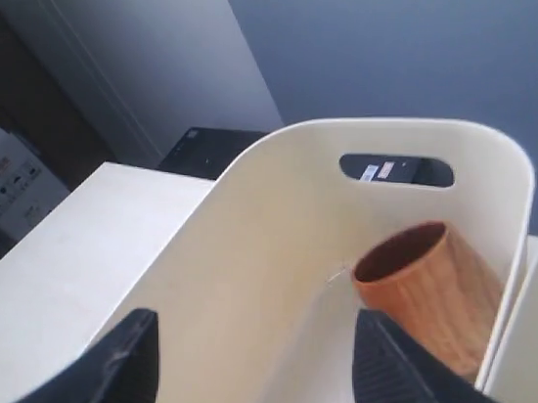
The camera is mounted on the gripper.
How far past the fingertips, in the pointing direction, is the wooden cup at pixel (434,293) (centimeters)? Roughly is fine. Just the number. 13
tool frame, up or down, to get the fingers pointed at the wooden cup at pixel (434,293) down
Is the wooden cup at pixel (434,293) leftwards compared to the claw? no
